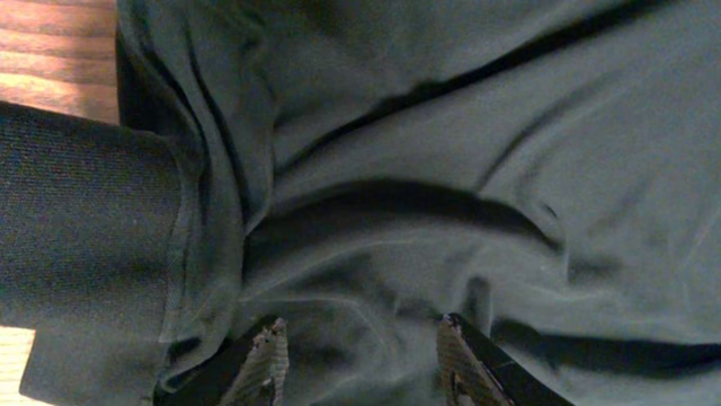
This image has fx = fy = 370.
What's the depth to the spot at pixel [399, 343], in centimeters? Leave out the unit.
22.5
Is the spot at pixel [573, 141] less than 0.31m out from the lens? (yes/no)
yes
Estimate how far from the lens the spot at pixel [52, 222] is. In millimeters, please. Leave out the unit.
128
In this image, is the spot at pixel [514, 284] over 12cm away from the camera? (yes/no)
yes
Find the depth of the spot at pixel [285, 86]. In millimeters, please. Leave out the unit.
181
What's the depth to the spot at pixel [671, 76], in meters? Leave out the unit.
0.210
